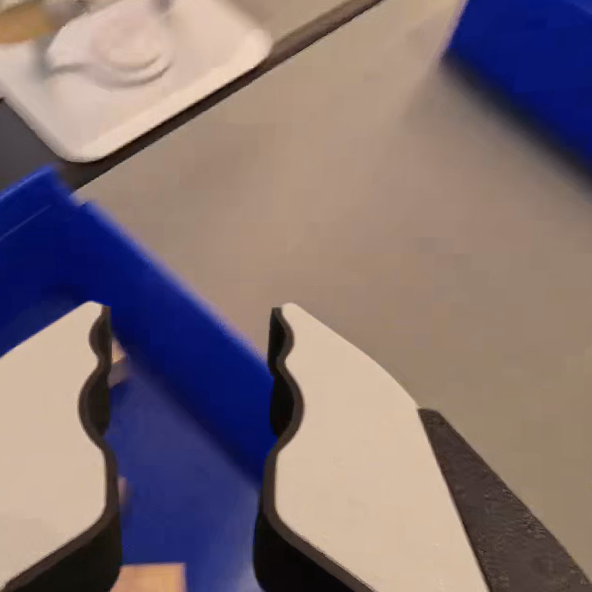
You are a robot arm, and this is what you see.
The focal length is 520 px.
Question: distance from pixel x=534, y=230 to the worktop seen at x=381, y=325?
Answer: The distance of pixel x=534, y=230 from the worktop seen at x=381, y=325 is about 163 mm.

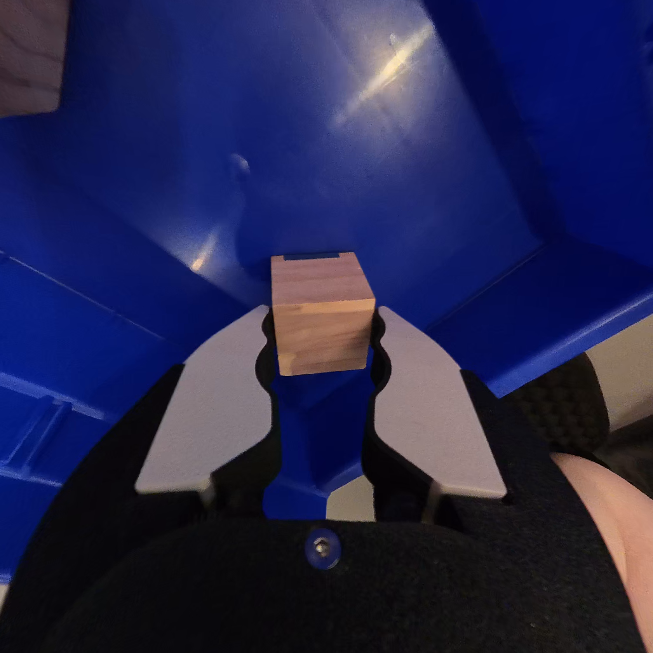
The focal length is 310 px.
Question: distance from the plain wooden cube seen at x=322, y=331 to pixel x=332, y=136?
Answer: The distance of the plain wooden cube seen at x=322, y=331 from pixel x=332, y=136 is about 75 mm.

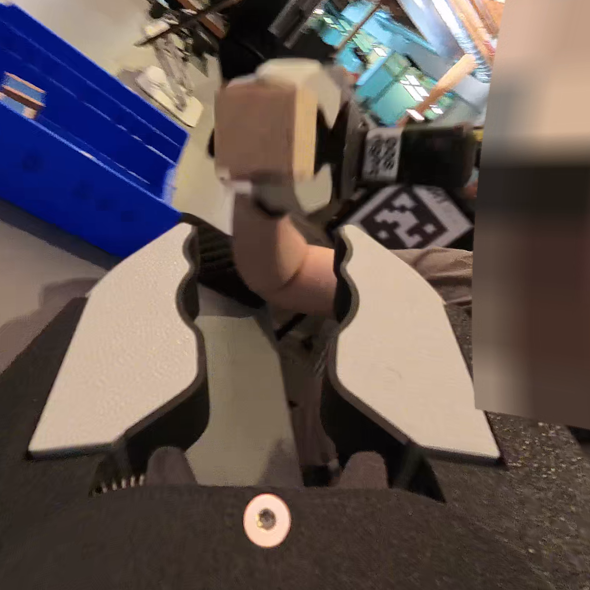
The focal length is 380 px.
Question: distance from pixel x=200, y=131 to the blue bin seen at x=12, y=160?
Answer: The distance of pixel x=200, y=131 from the blue bin seen at x=12, y=160 is about 690 mm.

